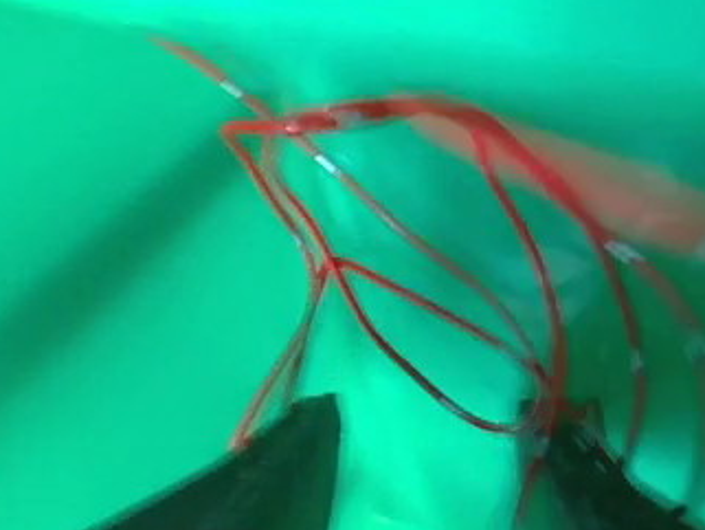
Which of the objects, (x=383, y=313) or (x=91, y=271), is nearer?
(x=91, y=271)

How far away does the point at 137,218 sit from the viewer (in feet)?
0.400

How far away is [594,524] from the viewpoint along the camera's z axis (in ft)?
0.276

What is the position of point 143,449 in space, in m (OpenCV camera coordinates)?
(-0.031, 0.028, 0.133)

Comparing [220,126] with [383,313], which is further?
[383,313]

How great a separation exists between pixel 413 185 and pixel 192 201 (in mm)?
33

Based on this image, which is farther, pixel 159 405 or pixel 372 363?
pixel 372 363

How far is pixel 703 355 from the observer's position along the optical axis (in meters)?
0.125

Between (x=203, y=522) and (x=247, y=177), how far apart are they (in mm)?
64

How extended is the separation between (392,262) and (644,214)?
0.046 m

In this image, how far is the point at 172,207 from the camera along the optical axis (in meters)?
0.127

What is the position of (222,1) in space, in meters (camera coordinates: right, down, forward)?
(-0.010, -0.021, 0.073)

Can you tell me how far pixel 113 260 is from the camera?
120 mm

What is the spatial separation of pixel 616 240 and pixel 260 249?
0.193 ft

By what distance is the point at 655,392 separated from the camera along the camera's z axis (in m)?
0.135

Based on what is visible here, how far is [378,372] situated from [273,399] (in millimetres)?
21

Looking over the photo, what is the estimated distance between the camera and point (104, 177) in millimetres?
114

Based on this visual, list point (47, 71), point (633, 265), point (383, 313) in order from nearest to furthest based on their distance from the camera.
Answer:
1. point (47, 71)
2. point (633, 265)
3. point (383, 313)

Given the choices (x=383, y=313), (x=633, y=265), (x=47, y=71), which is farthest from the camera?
(x=383, y=313)

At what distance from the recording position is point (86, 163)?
111mm

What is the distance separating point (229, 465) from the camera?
0.110 meters

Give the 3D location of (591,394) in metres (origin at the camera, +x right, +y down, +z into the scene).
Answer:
(0.041, 0.022, 0.143)
